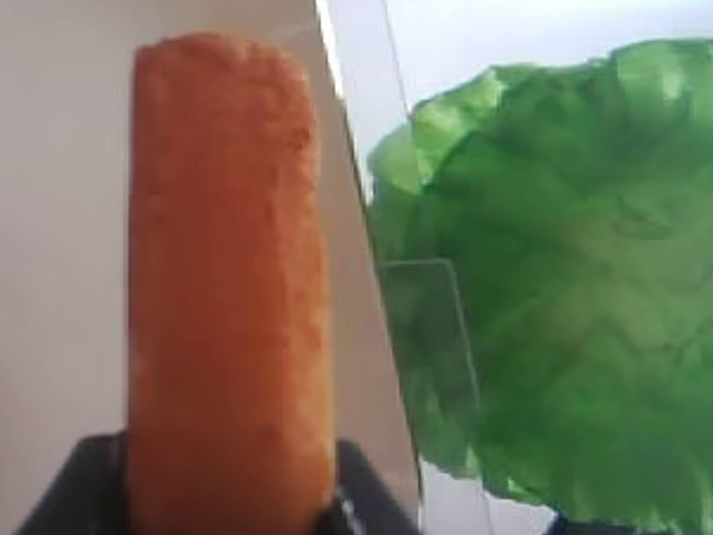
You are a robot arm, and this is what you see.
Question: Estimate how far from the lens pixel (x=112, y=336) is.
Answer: 0.206 meters from the camera.

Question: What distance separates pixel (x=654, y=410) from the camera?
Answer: It's 0.285 meters away.

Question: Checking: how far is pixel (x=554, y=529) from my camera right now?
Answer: Approximately 0.468 meters.

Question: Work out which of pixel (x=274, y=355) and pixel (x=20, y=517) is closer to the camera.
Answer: The nearer one is pixel (x=274, y=355).

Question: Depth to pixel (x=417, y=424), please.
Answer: The camera is 0.280 meters from pixel (x=417, y=424).

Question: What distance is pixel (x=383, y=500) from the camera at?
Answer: 0.104 meters, roughly.

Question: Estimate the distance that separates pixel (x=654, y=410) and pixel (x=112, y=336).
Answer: Somewhere around 0.139 meters.

